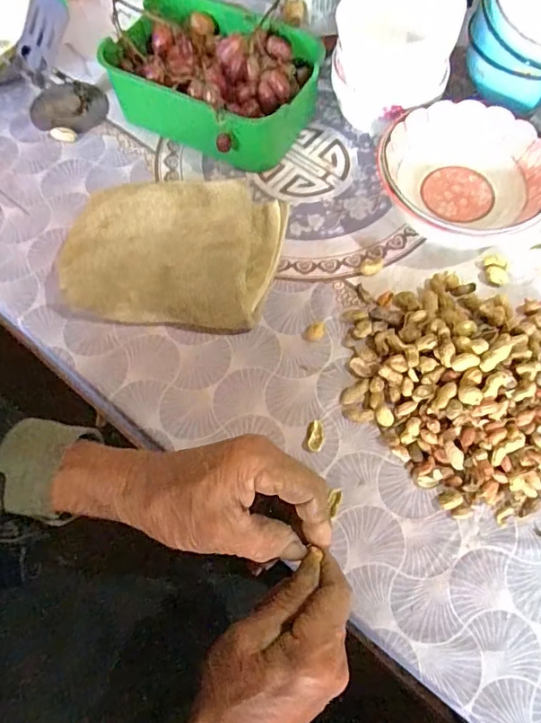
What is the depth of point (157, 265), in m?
0.483
